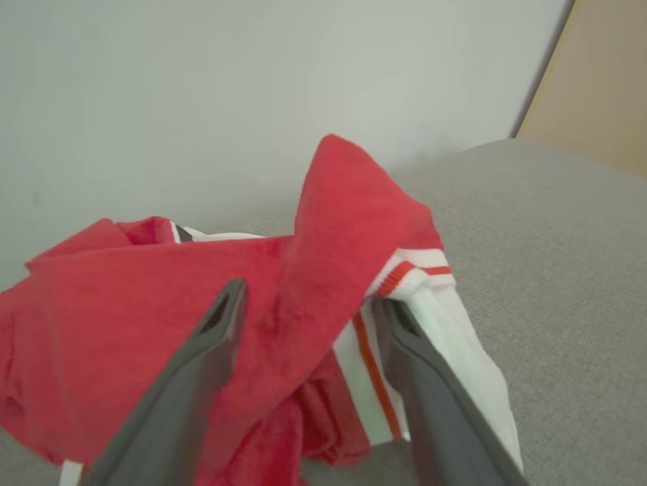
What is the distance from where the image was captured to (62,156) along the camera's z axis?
310 mm

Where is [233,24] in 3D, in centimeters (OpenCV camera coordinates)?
(-9.5, -23.0, 35.5)

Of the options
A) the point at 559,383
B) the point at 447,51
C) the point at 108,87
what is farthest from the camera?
the point at 447,51

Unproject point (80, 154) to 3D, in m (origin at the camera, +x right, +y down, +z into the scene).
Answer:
(-0.241, -0.088, 0.319)

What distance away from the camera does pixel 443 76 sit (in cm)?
61.8

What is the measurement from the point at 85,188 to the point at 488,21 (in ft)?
2.335

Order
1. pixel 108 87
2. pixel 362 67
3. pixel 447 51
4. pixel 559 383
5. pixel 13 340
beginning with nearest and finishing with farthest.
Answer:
1. pixel 13 340
2. pixel 559 383
3. pixel 108 87
4. pixel 362 67
5. pixel 447 51

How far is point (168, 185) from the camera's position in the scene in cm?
39.2

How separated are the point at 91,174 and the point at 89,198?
2.7 cm

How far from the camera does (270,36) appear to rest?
1.267ft

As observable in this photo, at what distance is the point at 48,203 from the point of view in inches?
12.57

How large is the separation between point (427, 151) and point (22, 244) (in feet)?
2.253

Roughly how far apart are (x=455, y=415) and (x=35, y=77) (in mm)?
386

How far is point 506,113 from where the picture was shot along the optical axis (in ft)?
2.779

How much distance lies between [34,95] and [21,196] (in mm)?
96

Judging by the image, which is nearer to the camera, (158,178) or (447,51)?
(158,178)

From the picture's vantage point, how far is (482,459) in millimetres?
55

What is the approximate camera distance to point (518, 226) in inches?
11.86

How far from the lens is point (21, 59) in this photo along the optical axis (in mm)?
260

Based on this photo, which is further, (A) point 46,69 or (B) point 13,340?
(A) point 46,69

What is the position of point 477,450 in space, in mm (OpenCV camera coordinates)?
(28, 38, 56)

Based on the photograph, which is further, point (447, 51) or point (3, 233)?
point (447, 51)

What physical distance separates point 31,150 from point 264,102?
250 millimetres
